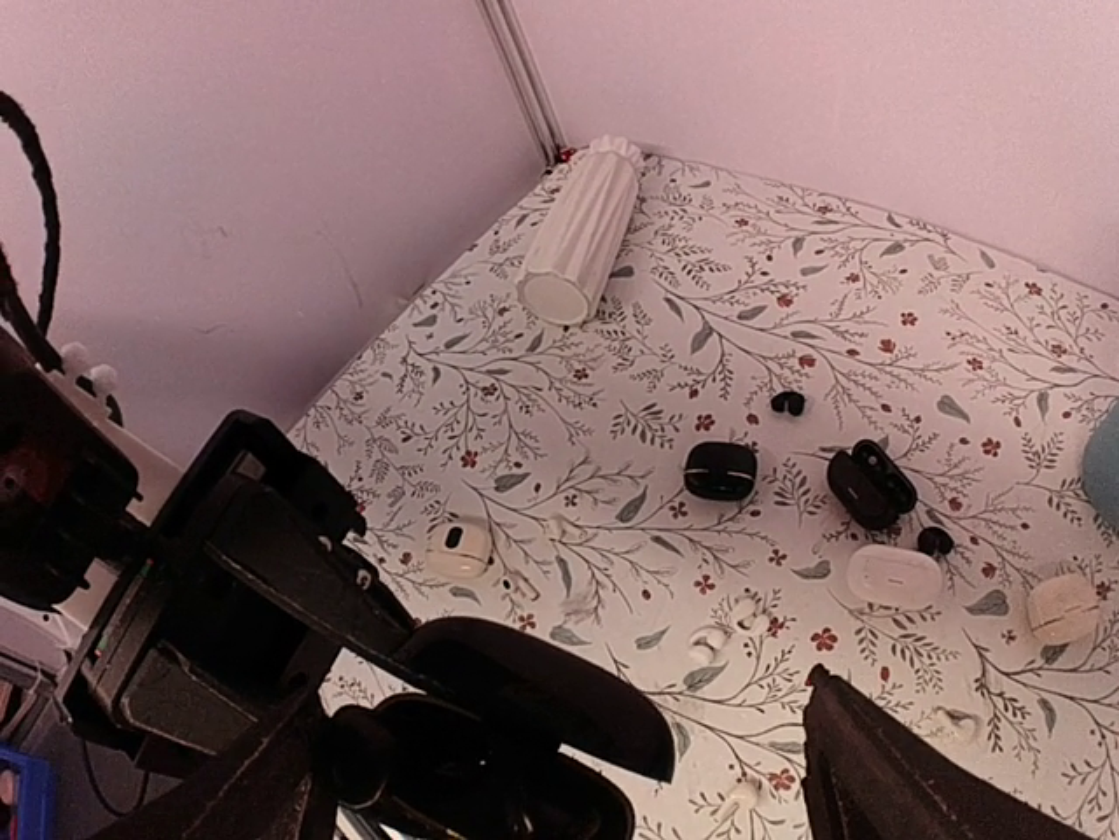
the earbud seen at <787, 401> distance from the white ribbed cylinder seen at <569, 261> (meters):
0.230
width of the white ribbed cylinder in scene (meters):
0.077
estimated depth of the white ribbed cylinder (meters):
0.530
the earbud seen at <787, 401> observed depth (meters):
0.449
